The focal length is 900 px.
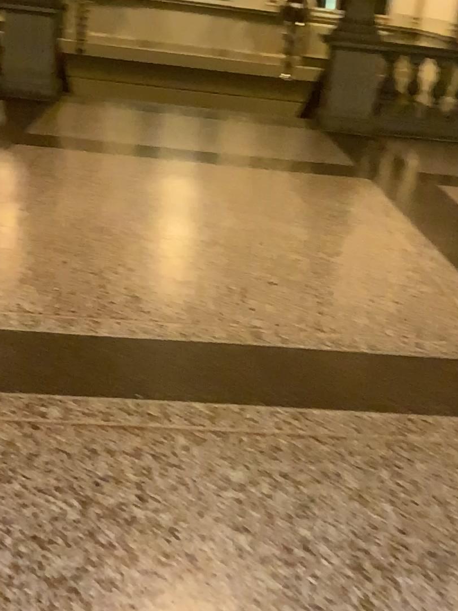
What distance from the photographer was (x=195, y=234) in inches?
194

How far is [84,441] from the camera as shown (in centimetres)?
272

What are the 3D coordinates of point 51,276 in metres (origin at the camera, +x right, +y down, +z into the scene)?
(-0.80, -0.13, 4.11)

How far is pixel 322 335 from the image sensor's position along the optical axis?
3.66m

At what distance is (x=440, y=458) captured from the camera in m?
2.81

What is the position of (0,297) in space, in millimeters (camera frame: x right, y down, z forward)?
(-961, -31, 3852)

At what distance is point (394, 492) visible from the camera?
2.58 meters

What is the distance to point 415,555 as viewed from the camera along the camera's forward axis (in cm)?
228

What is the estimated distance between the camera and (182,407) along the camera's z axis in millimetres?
3007

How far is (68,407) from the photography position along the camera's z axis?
2923mm

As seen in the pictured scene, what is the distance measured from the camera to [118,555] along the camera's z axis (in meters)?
2.17

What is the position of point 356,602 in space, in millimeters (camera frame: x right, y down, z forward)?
(299, 699, 2075)
